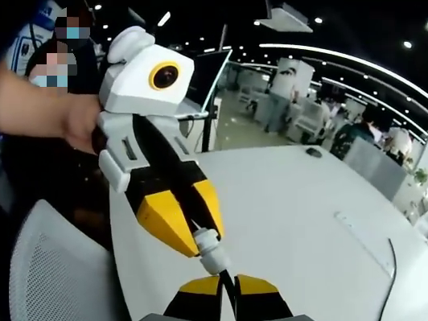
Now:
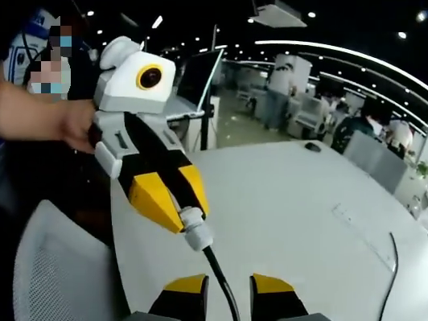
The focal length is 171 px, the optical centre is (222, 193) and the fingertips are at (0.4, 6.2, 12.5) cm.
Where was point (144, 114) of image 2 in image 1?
[154, 117]
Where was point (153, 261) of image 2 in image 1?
[154, 266]
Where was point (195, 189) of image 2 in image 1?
[210, 208]
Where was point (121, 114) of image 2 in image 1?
[129, 117]
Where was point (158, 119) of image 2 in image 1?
[170, 123]
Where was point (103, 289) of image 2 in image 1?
[102, 294]
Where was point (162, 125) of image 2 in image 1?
[174, 130]
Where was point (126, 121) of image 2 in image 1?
[135, 124]
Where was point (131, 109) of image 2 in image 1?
[141, 110]
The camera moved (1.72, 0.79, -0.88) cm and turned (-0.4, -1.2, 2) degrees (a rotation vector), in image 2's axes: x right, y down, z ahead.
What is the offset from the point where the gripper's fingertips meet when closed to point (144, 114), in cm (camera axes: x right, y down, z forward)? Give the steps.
Match in image 1: (154, 117)
Lens distortion: too large to triangulate
Depth by eye ≈ 15.4 cm
Right of the camera ≈ -8.3 cm
Down from the camera ≈ -8.4 cm
Offset = (right, down, depth) - fingertips = (-8.3, -8.4, 15.4) - (0.4, 6.2, 12.5) = (-8.7, -14.6, 2.9) cm
Between the fingers? no
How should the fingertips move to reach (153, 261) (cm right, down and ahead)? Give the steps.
Match in image 1: (154, 266)
Lens distortion: too large to triangulate
Depth by eye ≈ 27.6 cm
Right of the camera ≈ -12.7 cm
Down from the camera ≈ 12.4 cm
Offset = (right, down, depth) - fingertips = (-12.7, 12.4, 27.6) - (0.4, 6.2, 12.5) = (-13.1, 6.2, 15.1) cm
Between the fingers? no
